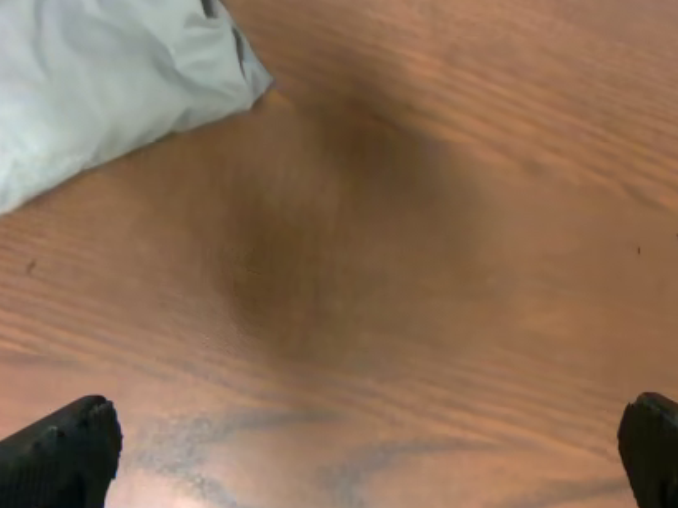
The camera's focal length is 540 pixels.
* **the white cloth near (43, 48) left-right offset relative to the gripper:** 16.6 cm left
* **up-down alignment to the white cloth near (43, 48), tool frame:** 3.7 cm up
* **the white cloth near (43, 48) forward separation from fingertips along the gripper's axis:** 21.1 cm
